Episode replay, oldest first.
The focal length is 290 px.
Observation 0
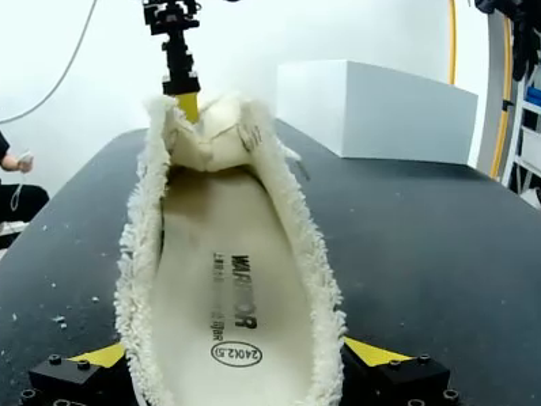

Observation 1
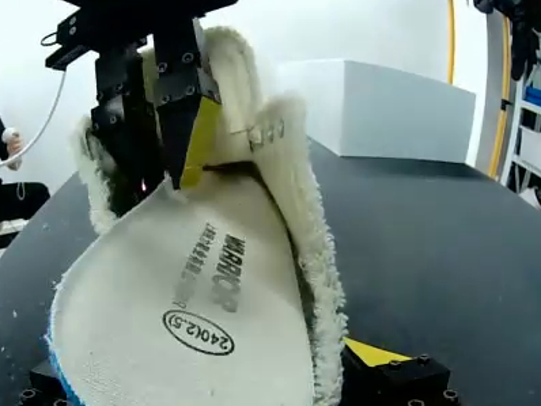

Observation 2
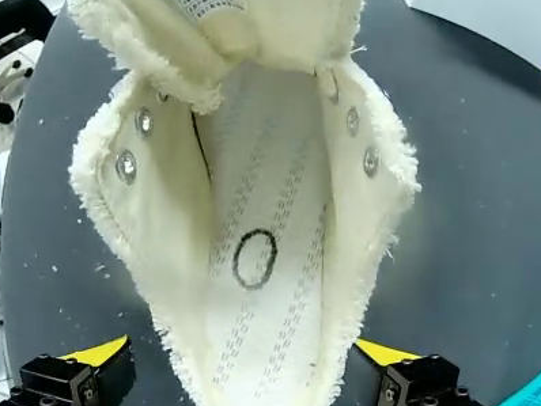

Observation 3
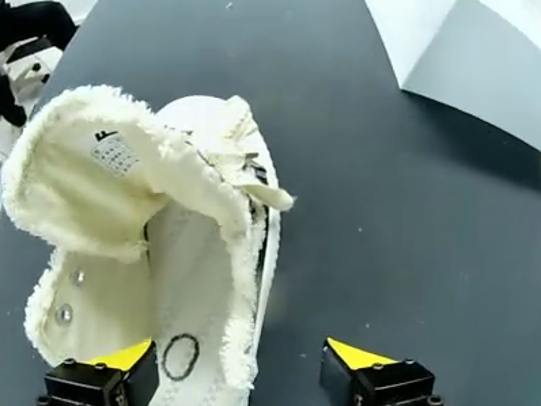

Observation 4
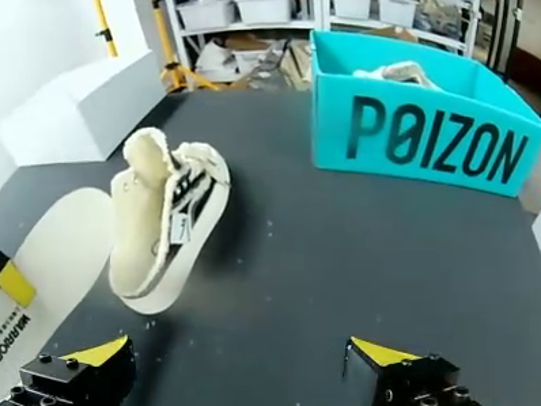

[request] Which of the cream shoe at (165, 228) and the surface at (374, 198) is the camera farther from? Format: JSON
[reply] {"answer": "surface at (374, 198)"}
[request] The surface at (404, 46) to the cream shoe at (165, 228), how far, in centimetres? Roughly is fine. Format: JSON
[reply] {"answer_cm": 59}
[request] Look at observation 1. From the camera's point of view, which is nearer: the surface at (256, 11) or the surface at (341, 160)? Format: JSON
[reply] {"answer": "surface at (341, 160)"}
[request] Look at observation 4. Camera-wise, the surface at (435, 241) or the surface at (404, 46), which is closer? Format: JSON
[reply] {"answer": "surface at (435, 241)"}
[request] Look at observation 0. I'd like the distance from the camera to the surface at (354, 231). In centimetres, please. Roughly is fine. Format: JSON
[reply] {"answer_cm": 22}
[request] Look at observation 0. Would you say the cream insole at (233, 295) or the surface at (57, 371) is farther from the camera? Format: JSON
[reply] {"answer": "cream insole at (233, 295)"}
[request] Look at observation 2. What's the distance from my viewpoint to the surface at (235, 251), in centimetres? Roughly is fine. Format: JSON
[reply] {"answer_cm": 15}
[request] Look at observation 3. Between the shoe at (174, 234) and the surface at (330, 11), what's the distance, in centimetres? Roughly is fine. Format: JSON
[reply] {"answer_cm": 33}
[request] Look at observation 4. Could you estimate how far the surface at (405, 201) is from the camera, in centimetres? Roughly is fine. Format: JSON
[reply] {"answer_cm": 39}
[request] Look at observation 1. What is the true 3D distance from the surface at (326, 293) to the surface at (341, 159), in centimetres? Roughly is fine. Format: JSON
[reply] {"answer_cm": 32}
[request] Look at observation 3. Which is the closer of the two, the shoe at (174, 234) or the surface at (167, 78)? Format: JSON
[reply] {"answer": "shoe at (174, 234)"}
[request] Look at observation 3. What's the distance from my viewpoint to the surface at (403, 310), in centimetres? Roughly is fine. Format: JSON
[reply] {"answer_cm": 19}
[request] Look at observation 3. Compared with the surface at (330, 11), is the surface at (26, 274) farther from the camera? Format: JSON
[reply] {"answer": false}
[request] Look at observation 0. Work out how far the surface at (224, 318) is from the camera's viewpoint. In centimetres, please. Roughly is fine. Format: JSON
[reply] {"answer_cm": 10}
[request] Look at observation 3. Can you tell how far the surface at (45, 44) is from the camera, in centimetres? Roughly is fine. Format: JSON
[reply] {"answer_cm": 116}
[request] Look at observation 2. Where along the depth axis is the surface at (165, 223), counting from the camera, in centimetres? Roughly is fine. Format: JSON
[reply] {"answer_cm": 10}
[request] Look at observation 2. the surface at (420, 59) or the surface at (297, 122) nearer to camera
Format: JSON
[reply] {"answer": "surface at (297, 122)"}
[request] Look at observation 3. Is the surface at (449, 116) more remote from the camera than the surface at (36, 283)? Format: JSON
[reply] {"answer": true}
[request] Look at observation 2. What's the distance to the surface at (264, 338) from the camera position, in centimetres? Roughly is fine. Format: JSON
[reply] {"answer_cm": 14}
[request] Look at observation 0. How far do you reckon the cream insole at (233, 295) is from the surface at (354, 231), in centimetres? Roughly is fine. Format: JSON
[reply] {"answer_cm": 14}
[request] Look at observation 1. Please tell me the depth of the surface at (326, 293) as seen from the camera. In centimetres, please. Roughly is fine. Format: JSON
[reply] {"answer_cm": 10}
